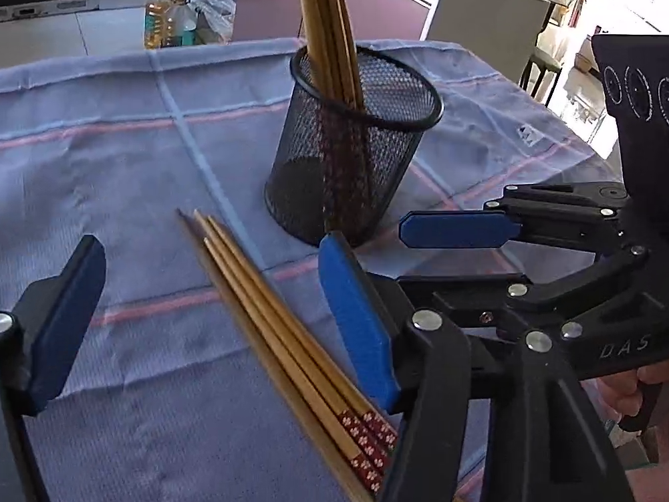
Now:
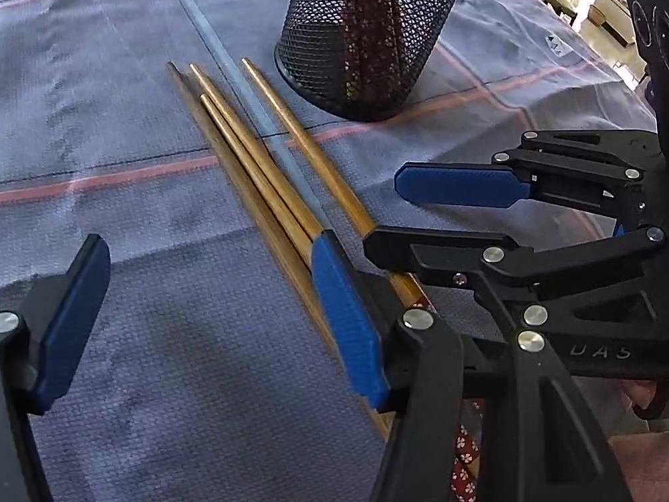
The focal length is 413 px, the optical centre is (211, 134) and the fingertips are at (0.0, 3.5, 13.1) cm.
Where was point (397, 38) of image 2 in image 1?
[368, 180]
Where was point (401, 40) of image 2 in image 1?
[372, 181]
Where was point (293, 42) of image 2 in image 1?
[280, 186]
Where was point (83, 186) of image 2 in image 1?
[114, 319]
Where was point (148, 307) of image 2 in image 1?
[170, 409]
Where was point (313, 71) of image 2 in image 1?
[297, 210]
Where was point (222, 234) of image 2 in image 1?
[225, 354]
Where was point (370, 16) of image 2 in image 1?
[344, 167]
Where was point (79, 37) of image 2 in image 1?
[98, 181]
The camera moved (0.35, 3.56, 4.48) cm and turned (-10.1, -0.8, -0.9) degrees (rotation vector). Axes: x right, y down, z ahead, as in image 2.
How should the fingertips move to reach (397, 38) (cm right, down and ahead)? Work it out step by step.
In image 1: (368, 180)
Lens distortion: too large to triangulate
Estimated depth: about 16.6 cm
Right of the camera: about 8.2 cm
Down from the camera: about -4.3 cm
Offset = (right, down, depth) - fingertips = (8.2, -4.3, 16.6) - (0.0, 3.5, 13.1) = (8.2, -7.8, 3.5) cm
If I closed now, would that point be between the fingertips? no
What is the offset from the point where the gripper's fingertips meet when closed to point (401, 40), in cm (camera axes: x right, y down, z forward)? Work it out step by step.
In image 1: (372, 181)
Lens distortion: too large to triangulate
Estimated depth: about 16.7 cm
Right of the camera: about 8.5 cm
Down from the camera: about -4.2 cm
Offset = (right, down, depth) - fingertips = (8.5, -4.2, 16.7) - (0.0, 3.5, 13.1) = (8.5, -7.7, 3.6) cm
If I closed now, would that point be between the fingertips? no
